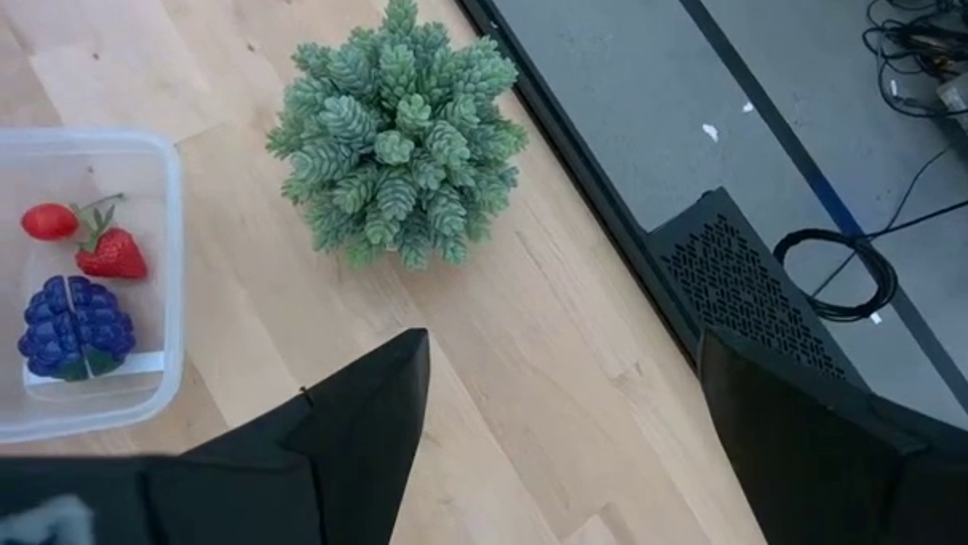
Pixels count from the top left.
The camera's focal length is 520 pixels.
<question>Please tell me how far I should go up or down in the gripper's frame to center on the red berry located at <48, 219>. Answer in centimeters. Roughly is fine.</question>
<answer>Shift 3 centimeters down.</answer>
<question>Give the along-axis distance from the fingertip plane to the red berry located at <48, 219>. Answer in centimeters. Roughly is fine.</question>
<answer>20 centimeters from the fingertips.</answer>
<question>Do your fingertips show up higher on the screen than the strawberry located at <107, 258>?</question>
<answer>No.</answer>
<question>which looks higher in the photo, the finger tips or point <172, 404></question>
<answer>In the photo, the finger tips appear higher than point <172, 404>.</answer>
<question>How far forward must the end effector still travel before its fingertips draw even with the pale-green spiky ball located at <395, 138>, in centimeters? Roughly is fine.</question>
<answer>Estimated 16 centimeters.</answer>
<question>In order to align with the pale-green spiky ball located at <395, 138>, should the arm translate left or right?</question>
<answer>I'd say left.</answer>
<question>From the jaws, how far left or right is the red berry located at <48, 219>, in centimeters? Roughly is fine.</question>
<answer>From here, 30 centimeters to the left.</answer>
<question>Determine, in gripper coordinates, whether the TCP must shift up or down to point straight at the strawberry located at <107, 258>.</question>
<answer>It's down in the gripper's frame.</answer>
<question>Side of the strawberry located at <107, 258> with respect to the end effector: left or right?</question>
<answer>I'm going with left.</answer>
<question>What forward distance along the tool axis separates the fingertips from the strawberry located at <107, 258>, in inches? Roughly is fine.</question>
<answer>Approximately 8 inches.</answer>
